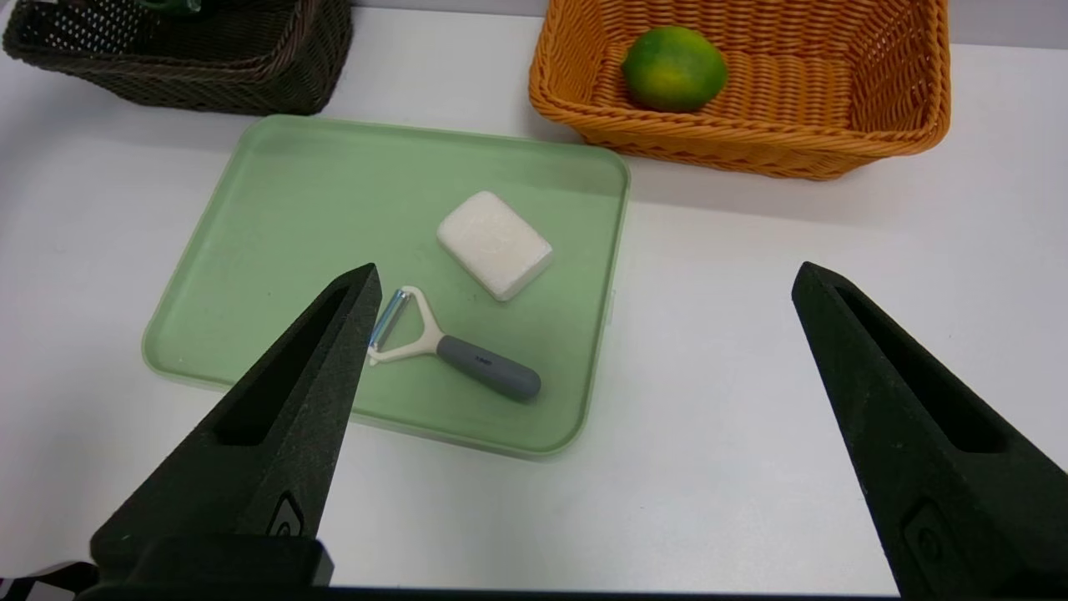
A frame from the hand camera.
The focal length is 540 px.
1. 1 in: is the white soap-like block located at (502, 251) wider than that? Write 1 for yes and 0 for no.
1
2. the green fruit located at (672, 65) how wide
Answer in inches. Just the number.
3.0
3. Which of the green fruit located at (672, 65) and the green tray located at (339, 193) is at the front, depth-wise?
green fruit
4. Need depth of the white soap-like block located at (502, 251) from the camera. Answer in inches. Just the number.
17.0
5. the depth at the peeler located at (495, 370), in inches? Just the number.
15.7
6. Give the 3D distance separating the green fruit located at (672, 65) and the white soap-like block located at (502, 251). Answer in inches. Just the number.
7.8
